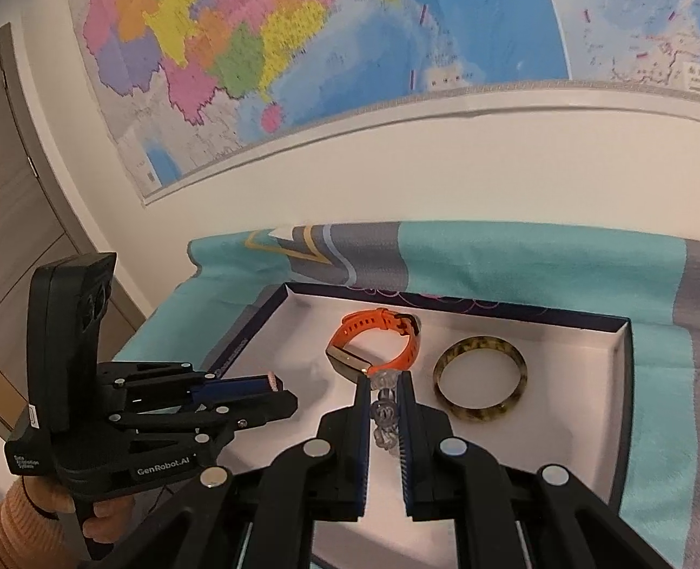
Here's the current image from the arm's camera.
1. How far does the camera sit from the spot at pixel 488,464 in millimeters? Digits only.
62
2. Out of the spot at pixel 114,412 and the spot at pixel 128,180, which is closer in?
spot at pixel 114,412
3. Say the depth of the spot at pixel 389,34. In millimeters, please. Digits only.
199
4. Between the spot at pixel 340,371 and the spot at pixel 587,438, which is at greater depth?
spot at pixel 340,371
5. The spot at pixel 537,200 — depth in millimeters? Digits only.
224
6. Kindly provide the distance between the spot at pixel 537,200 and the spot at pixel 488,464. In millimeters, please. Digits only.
226
